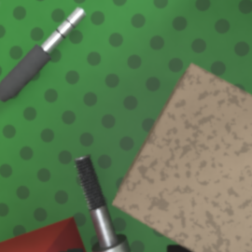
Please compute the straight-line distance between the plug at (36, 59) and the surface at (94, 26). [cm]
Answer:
3.6
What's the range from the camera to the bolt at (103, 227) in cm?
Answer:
15.4
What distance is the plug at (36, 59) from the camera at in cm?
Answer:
15.8
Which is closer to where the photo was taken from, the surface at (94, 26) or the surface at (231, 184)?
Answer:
surface at (231, 184)
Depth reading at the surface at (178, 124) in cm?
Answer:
11.0
